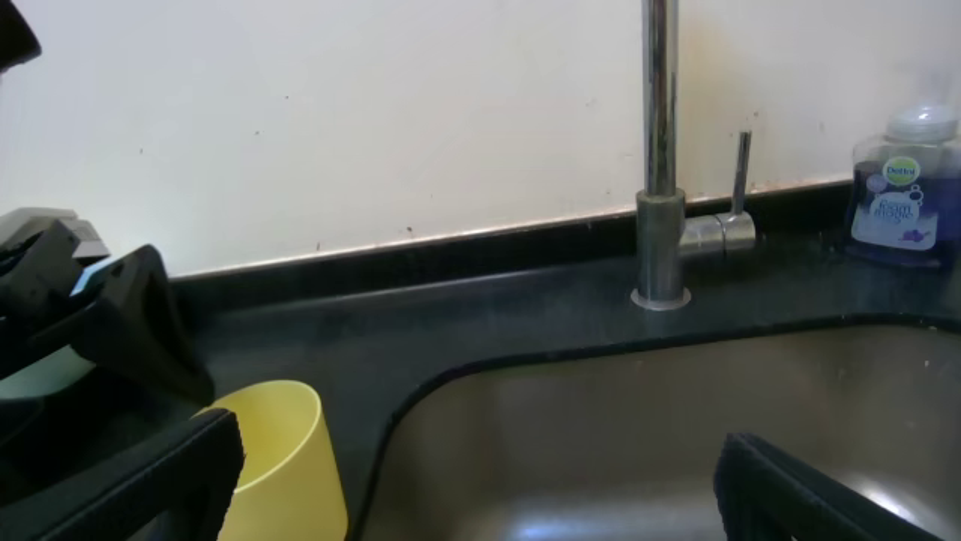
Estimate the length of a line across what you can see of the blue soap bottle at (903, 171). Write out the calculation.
True span ≈ 12.8 cm
Edge pixels: (903, 110), (903, 265)
Apparent span = 265 − 110 = 155 px
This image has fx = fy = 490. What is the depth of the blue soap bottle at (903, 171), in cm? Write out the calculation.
Distance from the camera = focal length × true span ÷ apparent span = 490 × 12.8 ÷ 155 = 40.5 cm
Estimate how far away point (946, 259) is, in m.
0.407
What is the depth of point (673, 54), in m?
0.340
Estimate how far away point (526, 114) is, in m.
0.462
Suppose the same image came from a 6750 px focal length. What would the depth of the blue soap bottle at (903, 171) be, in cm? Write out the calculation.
Distance from the camera = focal length × true span ÷ apparent span = 6750 × 12.8 ÷ 155 = 557.4 cm
